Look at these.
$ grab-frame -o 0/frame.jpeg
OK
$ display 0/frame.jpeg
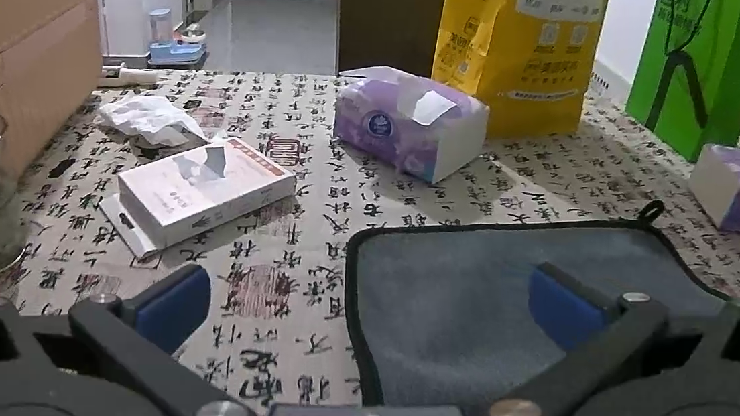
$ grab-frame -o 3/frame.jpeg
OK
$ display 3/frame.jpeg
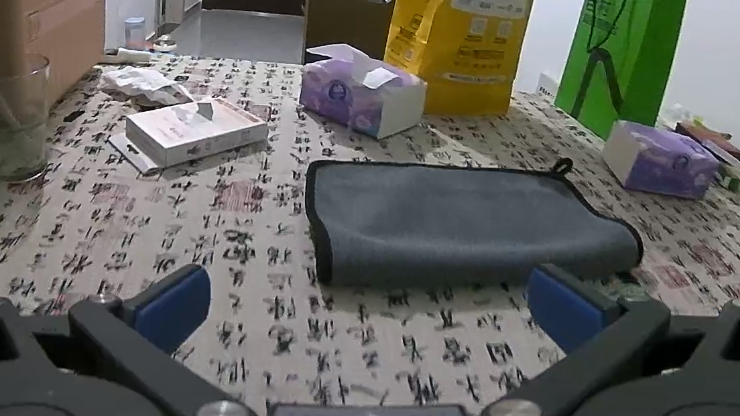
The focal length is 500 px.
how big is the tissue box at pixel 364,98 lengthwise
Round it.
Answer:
around 0.16 m
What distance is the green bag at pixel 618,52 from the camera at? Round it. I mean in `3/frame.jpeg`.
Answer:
around 0.70 m
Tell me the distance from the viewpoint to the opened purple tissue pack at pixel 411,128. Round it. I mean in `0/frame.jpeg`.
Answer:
around 0.46 m
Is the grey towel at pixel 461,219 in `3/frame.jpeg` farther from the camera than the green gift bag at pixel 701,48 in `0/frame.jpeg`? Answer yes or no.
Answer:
no
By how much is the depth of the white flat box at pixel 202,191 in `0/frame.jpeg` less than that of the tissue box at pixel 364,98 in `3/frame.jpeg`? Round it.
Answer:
0.19 m
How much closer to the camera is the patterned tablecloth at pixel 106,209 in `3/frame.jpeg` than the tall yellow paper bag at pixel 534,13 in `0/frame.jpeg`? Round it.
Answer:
0.11 m
